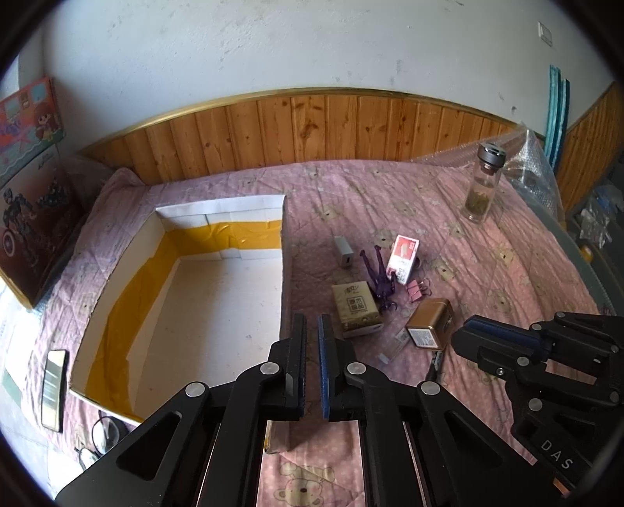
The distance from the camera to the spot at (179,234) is 36.6 centimeters.
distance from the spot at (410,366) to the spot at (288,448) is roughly 17.8 centimeters
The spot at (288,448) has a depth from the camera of 20.0 centimeters.
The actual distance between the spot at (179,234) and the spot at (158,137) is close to 44.8 centimeters.
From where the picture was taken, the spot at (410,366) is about 26.5 centimeters away.
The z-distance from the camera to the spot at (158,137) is 56.0 centimeters.
